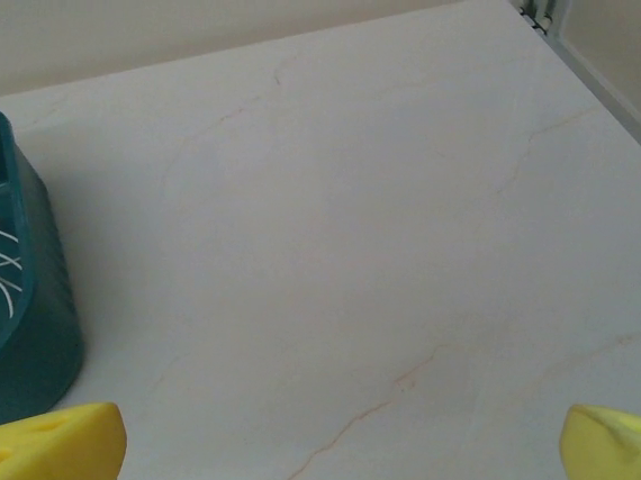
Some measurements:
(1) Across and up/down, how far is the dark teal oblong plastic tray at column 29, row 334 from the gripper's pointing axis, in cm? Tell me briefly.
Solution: Move the gripper 14.5 cm left and 4.6 cm down.
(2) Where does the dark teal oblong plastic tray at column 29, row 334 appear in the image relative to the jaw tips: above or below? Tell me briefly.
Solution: The dark teal oblong plastic tray at column 29, row 334 appears above the jaw tips in the image.
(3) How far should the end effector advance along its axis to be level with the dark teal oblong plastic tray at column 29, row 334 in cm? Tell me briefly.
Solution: It's 9.8 cm.
